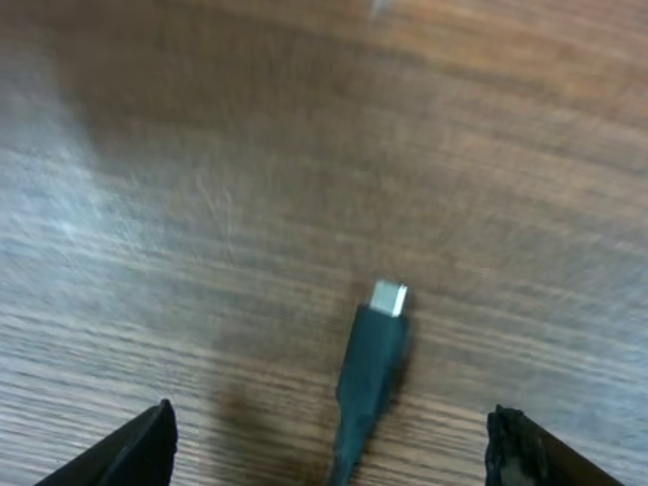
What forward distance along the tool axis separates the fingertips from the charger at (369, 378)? 1.6 centimeters
